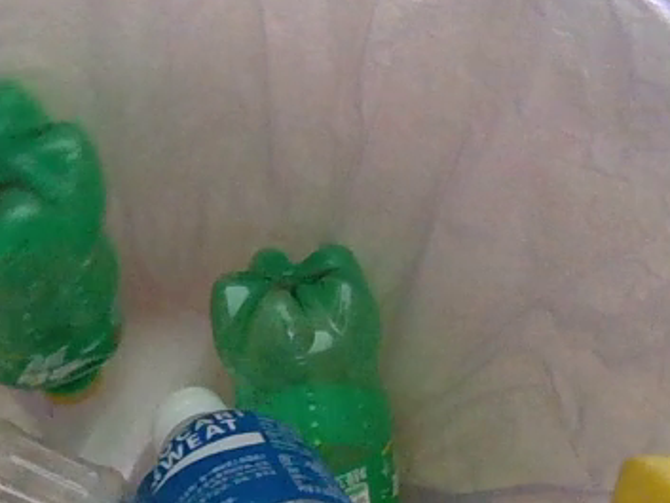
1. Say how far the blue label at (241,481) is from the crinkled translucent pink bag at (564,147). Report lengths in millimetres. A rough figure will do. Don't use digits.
One hundred fourteen millimetres.
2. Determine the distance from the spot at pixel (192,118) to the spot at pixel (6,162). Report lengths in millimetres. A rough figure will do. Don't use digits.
Sixty-three millimetres.
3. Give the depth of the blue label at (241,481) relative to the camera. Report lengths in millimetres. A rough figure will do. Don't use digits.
One hundred eighty-five millimetres.
